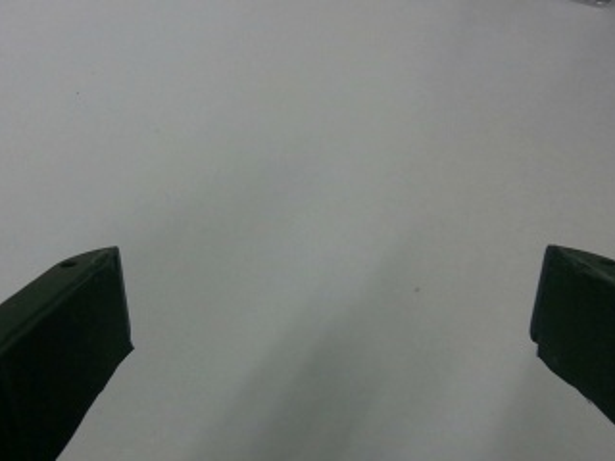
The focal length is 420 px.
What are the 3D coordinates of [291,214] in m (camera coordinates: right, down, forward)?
(-0.007, -0.007, 0.179)

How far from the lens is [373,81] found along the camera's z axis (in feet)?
0.72

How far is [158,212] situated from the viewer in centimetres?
18.1

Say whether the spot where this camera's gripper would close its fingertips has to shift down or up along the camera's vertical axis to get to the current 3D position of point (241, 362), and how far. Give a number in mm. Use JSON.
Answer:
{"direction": "down", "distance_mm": 39}

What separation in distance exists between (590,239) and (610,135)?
0.200 feet

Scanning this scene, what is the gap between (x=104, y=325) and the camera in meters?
0.08

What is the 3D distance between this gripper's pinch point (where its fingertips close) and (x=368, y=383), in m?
0.06

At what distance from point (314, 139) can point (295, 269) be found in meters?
0.07

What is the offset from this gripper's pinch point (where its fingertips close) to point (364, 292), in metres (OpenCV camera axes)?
(0.015, 0.016, 0.047)

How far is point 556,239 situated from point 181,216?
156 mm

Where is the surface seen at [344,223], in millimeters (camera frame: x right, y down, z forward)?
(16, -3, 176)

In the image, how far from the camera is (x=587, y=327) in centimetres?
7.9

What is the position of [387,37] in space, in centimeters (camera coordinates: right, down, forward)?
(4.5, -10.9, 23.7)

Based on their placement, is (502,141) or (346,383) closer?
(346,383)

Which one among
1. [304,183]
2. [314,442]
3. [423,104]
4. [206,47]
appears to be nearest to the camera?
[314,442]

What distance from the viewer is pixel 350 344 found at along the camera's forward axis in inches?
5.93

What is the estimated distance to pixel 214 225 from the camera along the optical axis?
0.18 m

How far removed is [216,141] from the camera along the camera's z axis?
201 millimetres

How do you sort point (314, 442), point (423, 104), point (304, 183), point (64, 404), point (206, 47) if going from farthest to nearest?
point (206, 47)
point (423, 104)
point (304, 183)
point (314, 442)
point (64, 404)

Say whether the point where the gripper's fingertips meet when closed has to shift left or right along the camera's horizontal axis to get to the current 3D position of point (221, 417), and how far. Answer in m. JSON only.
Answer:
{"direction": "left", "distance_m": 0.035}

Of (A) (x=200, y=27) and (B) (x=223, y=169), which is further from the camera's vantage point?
(A) (x=200, y=27)

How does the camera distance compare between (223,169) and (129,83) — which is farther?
(129,83)

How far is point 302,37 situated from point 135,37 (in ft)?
0.33

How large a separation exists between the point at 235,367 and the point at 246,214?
6.4cm

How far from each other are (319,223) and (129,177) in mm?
91

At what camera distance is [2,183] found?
0.19m

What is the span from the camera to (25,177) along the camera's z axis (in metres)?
0.19
